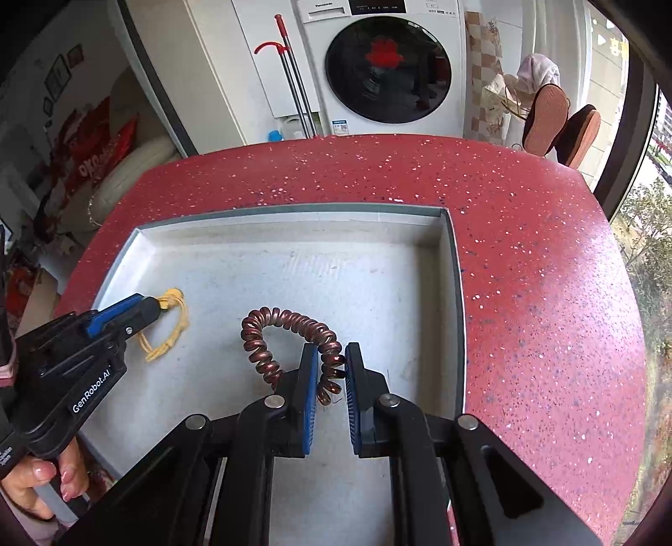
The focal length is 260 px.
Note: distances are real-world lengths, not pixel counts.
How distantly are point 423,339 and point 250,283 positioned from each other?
0.402 ft

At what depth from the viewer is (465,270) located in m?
0.157

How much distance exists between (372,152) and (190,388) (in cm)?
27.4

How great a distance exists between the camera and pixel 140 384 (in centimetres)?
15.4

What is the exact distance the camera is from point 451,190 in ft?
0.649

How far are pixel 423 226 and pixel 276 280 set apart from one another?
10.5 centimetres

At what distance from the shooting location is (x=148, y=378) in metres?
0.155

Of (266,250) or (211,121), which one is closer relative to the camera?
(266,250)

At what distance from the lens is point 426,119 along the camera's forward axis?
0.859 metres

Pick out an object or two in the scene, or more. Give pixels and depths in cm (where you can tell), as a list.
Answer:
- copper spiral hair tie (277, 319)
- grey shallow tray (456, 294): 11.4 cm
- red table (546, 294): 13.3 cm

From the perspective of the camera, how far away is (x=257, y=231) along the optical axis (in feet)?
0.627

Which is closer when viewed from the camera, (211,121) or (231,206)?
(231,206)

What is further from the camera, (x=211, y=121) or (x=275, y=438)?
(x=211, y=121)

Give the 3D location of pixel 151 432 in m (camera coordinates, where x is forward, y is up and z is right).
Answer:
(0.132, -0.105, -0.128)

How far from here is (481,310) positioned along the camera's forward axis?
14.0 centimetres

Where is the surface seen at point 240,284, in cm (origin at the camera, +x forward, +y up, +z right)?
(18.2, 0.2, -6.5)

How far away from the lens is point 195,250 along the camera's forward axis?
215mm

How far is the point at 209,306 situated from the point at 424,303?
5.88 inches
